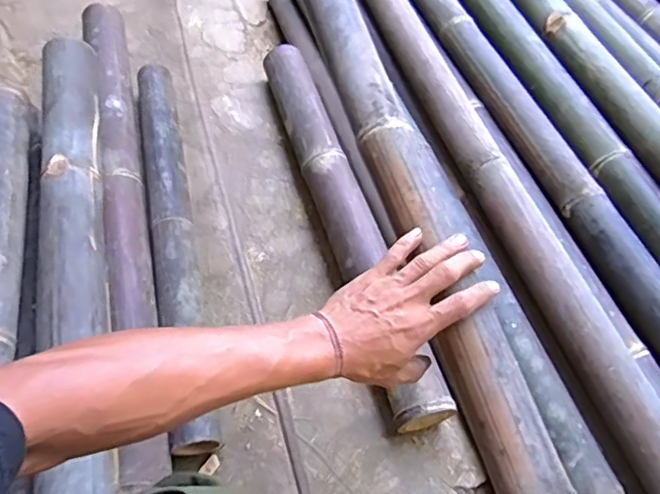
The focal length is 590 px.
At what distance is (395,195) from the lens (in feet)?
1.854

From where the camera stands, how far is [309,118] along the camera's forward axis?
3.206ft

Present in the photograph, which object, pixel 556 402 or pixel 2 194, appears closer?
pixel 556 402

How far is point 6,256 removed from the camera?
29.46 inches

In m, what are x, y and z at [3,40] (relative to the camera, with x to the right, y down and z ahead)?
(-0.621, -0.394, 1.153)

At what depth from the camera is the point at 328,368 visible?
45.6 cm

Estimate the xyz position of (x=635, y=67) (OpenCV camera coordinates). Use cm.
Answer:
(51.8, -30.5, 97.4)

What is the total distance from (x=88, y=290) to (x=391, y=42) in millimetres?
646

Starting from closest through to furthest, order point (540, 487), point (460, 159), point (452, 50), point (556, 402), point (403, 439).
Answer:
1. point (540, 487)
2. point (556, 402)
3. point (403, 439)
4. point (460, 159)
5. point (452, 50)

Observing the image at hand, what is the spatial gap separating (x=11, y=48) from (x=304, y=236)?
0.697 meters

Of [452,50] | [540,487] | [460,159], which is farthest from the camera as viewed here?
[452,50]

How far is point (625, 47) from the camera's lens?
990 millimetres

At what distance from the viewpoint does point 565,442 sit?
655 mm

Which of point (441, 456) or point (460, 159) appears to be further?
point (460, 159)

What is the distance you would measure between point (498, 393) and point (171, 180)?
2.005 ft

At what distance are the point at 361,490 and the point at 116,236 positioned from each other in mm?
461

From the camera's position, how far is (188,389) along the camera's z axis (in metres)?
0.390

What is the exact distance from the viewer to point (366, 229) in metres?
0.848

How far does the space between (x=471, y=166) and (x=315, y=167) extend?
240 millimetres

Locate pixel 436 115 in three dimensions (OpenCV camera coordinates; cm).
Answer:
(16.9, -20.8, 92.3)

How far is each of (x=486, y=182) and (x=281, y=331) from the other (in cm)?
48.5

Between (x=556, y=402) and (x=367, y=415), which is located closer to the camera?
(x=556, y=402)

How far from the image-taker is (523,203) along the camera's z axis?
2.577 ft
